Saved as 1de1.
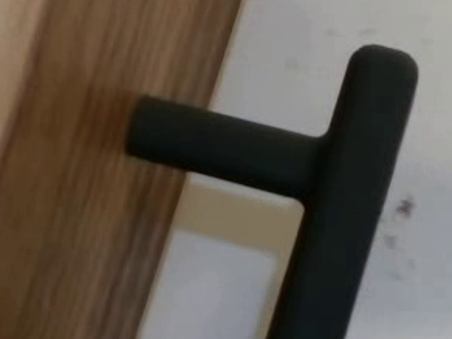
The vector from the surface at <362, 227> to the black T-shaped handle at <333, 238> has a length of 0.6 cm.
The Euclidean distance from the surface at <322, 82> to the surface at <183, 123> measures 8.4 cm.
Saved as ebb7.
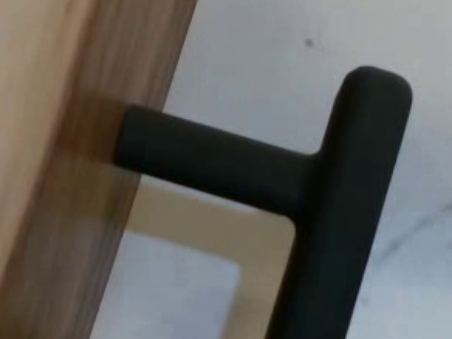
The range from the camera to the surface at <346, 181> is 16.6 cm.
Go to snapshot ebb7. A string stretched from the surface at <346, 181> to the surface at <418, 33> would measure 11.2 cm.
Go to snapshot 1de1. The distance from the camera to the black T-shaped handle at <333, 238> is 17.2 cm.
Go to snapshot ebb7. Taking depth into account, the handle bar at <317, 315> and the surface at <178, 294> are 9.3 cm apart.
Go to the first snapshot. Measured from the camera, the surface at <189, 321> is 26.0 cm away.
